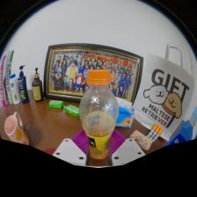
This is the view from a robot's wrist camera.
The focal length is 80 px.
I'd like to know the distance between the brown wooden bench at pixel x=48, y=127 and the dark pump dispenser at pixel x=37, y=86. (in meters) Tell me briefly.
Around 0.259 metres, point to point.
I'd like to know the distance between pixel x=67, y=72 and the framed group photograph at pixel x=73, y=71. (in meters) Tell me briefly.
Around 0.039 metres, point to point.
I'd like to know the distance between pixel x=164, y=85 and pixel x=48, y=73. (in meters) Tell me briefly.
Around 0.633 metres, point to point.
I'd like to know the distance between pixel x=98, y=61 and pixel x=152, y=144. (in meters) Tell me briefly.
Around 0.514 metres, point to point.
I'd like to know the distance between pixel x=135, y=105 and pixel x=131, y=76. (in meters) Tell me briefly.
Around 0.190 metres, point to point.
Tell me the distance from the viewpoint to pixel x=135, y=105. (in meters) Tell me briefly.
Estimated at 0.387 metres.
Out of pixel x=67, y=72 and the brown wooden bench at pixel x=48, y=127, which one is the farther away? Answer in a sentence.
It's pixel x=67, y=72.
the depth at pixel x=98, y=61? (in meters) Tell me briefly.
Somewhere near 0.407 metres.
